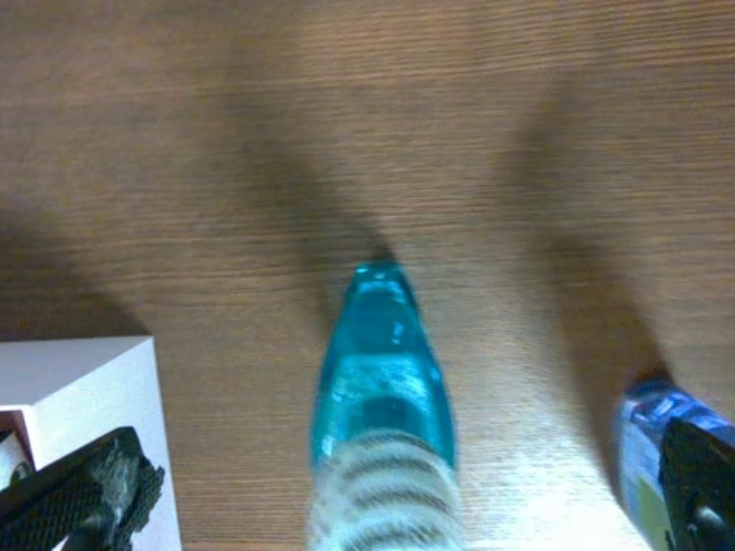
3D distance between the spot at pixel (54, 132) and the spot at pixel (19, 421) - 0.153 metres
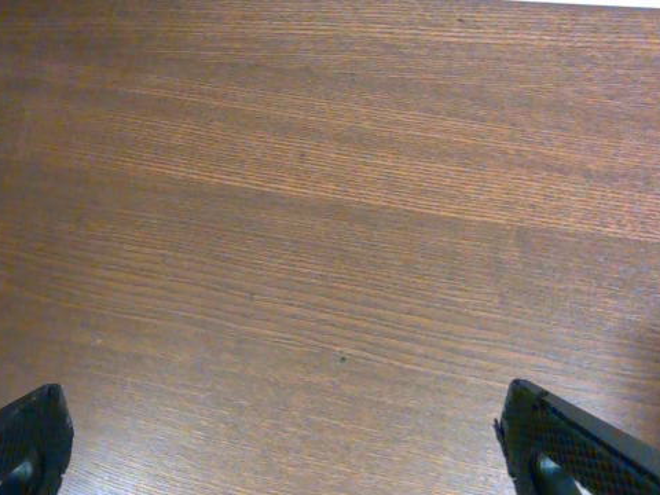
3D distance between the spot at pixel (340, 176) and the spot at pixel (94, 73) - 0.211 metres
